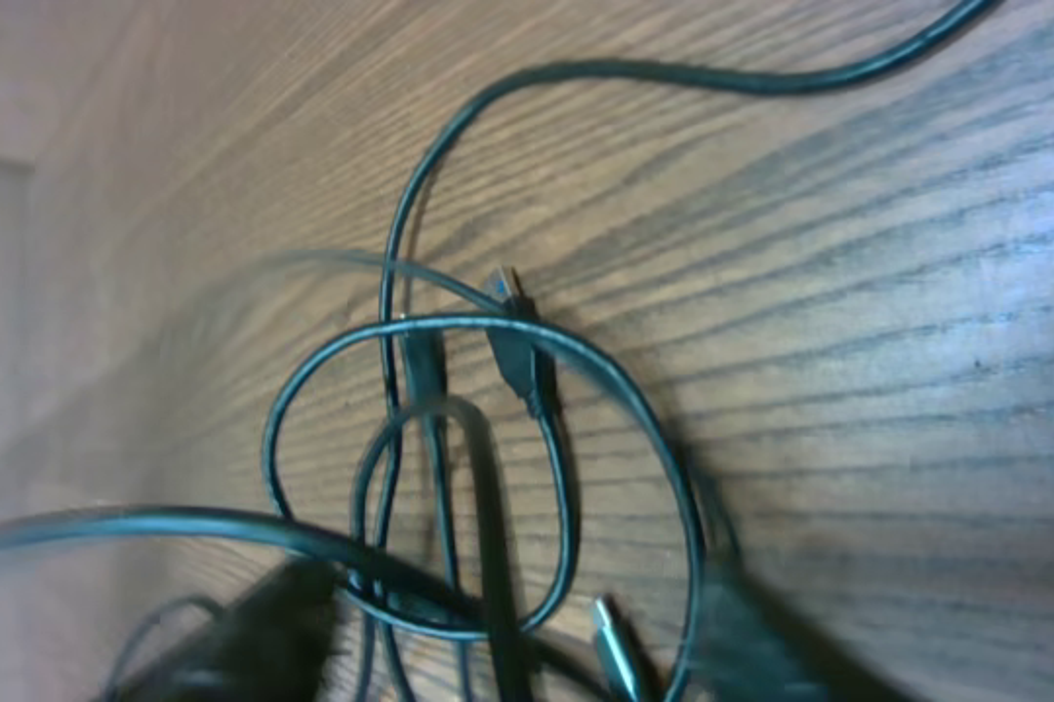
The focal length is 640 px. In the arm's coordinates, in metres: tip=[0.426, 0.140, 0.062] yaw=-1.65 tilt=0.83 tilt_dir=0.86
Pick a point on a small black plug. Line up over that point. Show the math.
Small black plug: pixel (524, 361)
Spot straight below the gripper: (731, 502)
Offset right in the picture: about -0.062 m
Offset up in the picture: about 0.033 m
Picture right, in the arm's axes = (cos(yaw), sin(yaw)) = (cos(-1.65), sin(-1.65)) = (-0.079, -0.997)
Picture up, in the arm's axes = (-sin(yaw), cos(yaw)) = (0.997, -0.079)
Move = offset right * picture right + offset up * picture up = -0.062 * (-0.079, -0.997) + 0.033 * (0.997, -0.079) = (0.038, 0.059) m
Goal = tip + move = (0.426, 0.140) + (0.038, 0.059) = (0.464, 0.199) m
Length of the move = sqrt(0.038^2 + 0.059^2) = 0.070 m
Lined up to begin with (within 0.02 m)? 0.070 >= 0.02, so no
